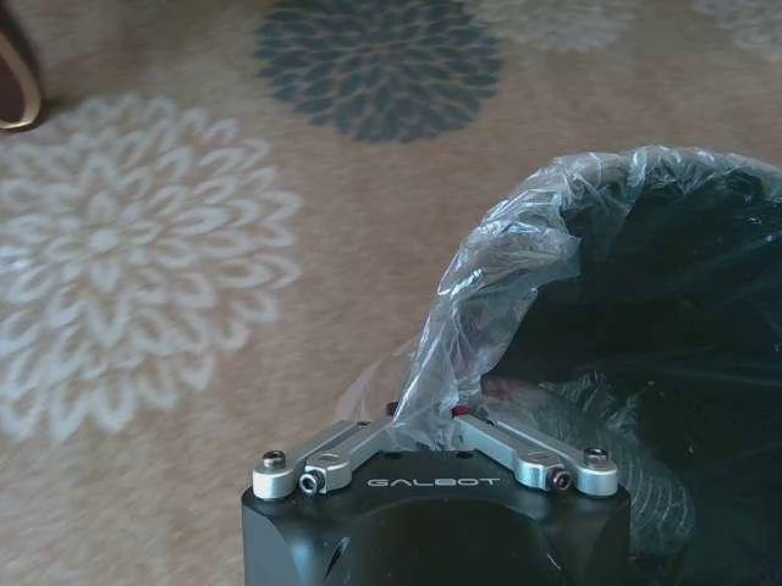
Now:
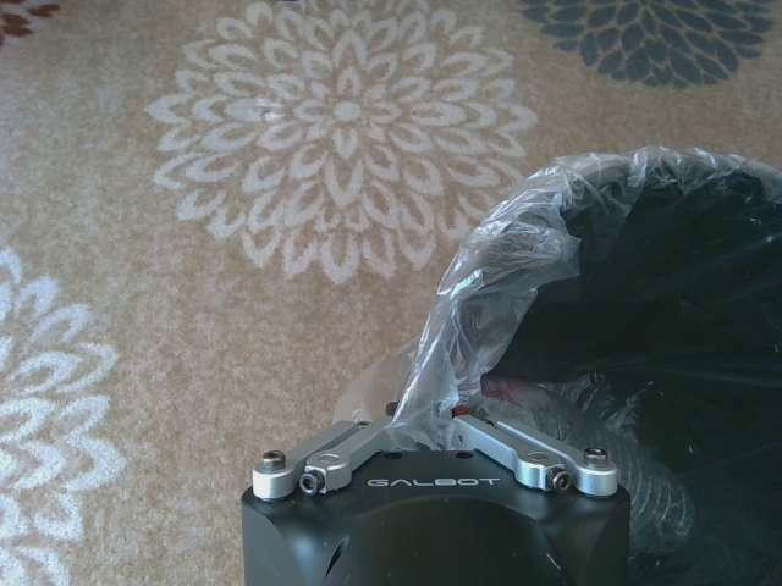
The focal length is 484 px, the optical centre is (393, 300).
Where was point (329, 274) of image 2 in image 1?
[104, 424]
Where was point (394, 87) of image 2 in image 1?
[150, 202]
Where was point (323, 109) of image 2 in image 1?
[76, 244]
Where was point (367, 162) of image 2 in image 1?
[131, 291]
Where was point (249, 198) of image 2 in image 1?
[4, 363]
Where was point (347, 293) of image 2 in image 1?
[128, 439]
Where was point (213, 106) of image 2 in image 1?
out of view
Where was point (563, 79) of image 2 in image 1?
[322, 155]
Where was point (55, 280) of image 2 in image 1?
out of view
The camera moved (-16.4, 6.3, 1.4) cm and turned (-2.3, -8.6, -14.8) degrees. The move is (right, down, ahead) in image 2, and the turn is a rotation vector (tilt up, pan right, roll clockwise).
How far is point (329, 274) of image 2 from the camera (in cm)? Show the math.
In image 1: (104, 424)
Lens distortion: small
With the camera's turn undone = (104, 424) rotated by (2.3, 8.6, 14.8) degrees = (179, 333)
Shift in x = 179 - 329 = -150 px
Pixels from centre = 179 - 393 = -214 px
Depth = (focal length * move right - pixels from centre * move ahead) / shift = (484 * (-16.4) - (-214) * 1.4) / (-150) = (-7937.6 - (-299.6)) / (-150) = -7638 / (-150) = 50.9 cm
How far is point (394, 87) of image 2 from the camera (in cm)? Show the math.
In image 1: (150, 202)
Lens distortion: small
With the camera's turn undone = (150, 202) rotated by (2.3, 8.6, 14.8) degrees = (266, 141)
Shift in x = 266 - 394 = -128 px
Pixels from centre = 266 - 393 = -127 px
Depth = (focal length * move right - pixels from centre * move ahead) / shift = (484 * (-16.4) - (-127) * 1.4) / (-128) = (-7937.6 - (-177.8)) / (-128) = -7759.8 / (-128) = 60.6 cm
